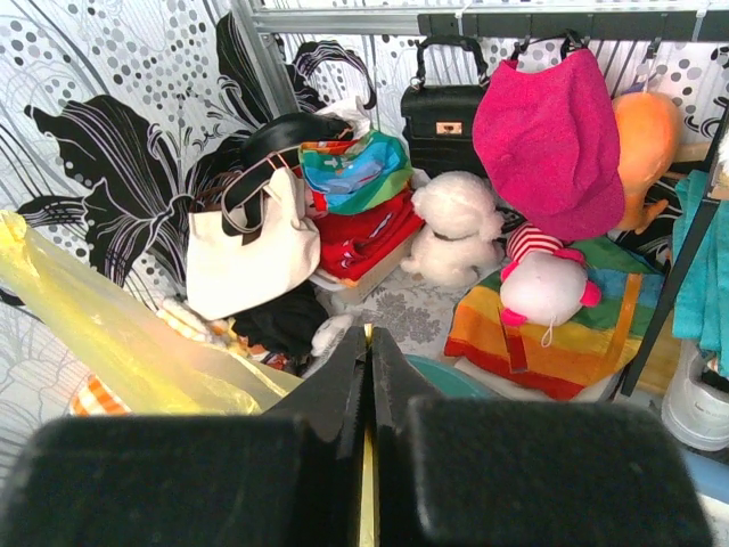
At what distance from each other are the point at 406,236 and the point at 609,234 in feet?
1.07

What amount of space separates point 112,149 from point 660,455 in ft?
2.75

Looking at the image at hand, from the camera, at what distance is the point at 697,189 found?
1.589 feet

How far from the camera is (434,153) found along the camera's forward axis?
2.334 ft

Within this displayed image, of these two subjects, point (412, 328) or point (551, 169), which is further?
point (412, 328)

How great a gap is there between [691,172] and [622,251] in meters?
0.17

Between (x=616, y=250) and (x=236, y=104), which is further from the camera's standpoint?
(x=236, y=104)

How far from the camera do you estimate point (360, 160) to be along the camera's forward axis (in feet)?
2.68

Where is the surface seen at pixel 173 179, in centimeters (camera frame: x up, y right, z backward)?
(18.6, -35.7, -81.6)

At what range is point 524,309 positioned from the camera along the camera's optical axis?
65.2 centimetres

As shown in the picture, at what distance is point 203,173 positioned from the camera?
2.833ft

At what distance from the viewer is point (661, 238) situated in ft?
2.16

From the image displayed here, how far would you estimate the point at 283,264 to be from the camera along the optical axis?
2.448ft

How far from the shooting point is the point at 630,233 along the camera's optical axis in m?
0.68

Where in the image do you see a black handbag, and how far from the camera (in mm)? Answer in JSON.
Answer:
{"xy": [443, 108], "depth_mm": 646}

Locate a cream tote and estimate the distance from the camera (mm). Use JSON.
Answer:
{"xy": [250, 251], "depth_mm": 812}

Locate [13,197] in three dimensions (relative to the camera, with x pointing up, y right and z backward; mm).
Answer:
(117, -505, -624)

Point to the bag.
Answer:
(115, 331)

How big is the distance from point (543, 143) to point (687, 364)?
31.1 cm

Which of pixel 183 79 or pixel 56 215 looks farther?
pixel 183 79
